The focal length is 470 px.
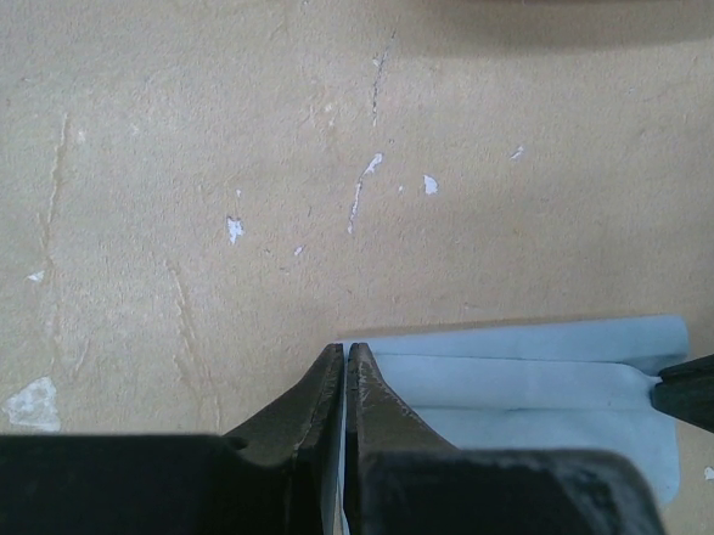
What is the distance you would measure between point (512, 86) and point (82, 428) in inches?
7.65

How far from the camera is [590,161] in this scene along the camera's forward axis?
18.2 cm

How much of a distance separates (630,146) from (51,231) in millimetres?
214

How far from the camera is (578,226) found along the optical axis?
0.592 ft

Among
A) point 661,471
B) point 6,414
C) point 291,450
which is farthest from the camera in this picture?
point 661,471

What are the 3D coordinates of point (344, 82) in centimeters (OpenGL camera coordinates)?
(-0.4, 6.6, -17.0)

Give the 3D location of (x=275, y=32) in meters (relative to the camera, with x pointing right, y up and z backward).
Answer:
(-0.029, 0.083, -0.167)

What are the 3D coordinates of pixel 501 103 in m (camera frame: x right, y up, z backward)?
(0.055, 0.062, -0.178)

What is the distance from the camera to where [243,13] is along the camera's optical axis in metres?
0.166

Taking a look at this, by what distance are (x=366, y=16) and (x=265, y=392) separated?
5.47 inches

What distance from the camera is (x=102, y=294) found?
15.8 centimetres

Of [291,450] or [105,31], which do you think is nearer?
[291,450]

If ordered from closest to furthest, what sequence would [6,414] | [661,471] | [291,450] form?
[291,450]
[6,414]
[661,471]

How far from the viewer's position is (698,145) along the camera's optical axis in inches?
7.41

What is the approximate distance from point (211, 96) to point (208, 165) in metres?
0.024

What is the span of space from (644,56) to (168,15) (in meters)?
0.181

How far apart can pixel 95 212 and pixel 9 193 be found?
27mm

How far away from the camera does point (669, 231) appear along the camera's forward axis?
0.609 feet

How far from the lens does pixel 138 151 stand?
0.527ft

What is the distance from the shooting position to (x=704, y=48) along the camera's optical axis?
19.0cm

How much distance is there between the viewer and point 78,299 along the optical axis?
6.18 inches

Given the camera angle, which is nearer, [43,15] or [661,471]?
[43,15]
